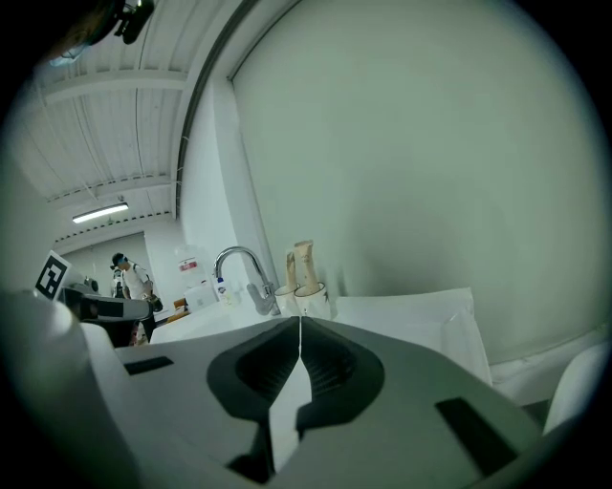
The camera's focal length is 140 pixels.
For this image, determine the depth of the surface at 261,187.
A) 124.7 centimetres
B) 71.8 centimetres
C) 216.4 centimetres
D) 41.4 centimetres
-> B) 71.8 centimetres
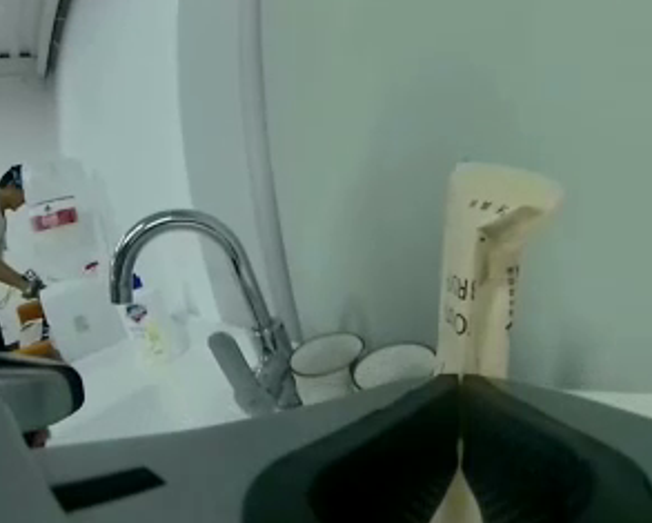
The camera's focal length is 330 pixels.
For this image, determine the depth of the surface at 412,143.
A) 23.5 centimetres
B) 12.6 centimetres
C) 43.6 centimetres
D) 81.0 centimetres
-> C) 43.6 centimetres
